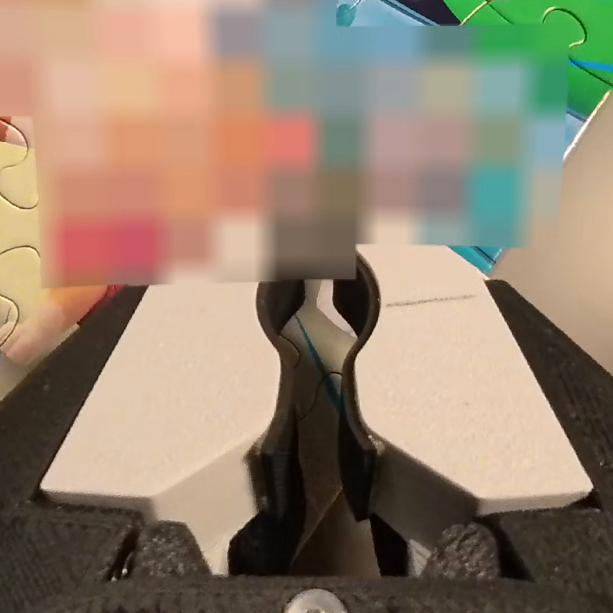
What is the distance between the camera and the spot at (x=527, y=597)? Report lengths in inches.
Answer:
Looks like 2.2in.
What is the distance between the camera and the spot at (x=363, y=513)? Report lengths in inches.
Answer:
Looks like 5.5in.
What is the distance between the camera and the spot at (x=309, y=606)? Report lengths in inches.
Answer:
Looks like 2.2in.
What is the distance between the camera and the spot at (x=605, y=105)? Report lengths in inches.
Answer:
Looks like 6.2in.
